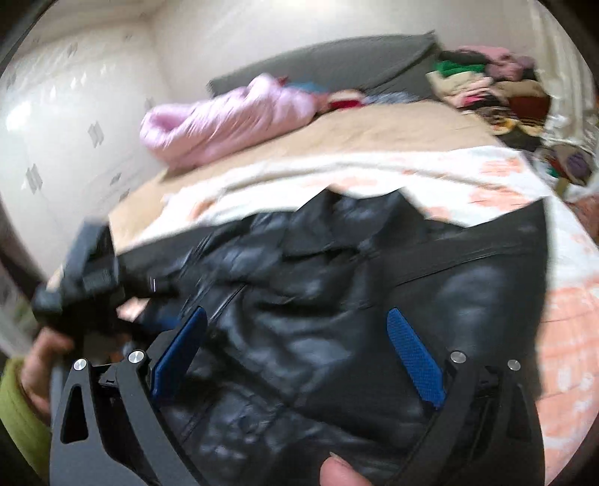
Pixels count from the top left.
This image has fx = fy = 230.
From this vantage point, how far off is pixel (345, 155), in mm? Just the number.
538
Of pixel (246, 141) and the bed at (374, 126), which has the smaller depth?
bed at (374, 126)
How do pixel (359, 61) and pixel (157, 227) compare, which is closer to the camera?
pixel (157, 227)
Estimate how far pixel (231, 140) lies from pixel (246, 141) in the physical scene. Answer in mm. Just the number.
67
Compared with pixel (289, 75), is pixel (331, 430) closer to the camera? True or false?
true
Tell me how far into the scene pixel (231, 140) sits, measured from the camera. Answer in mm. Just the number.
919
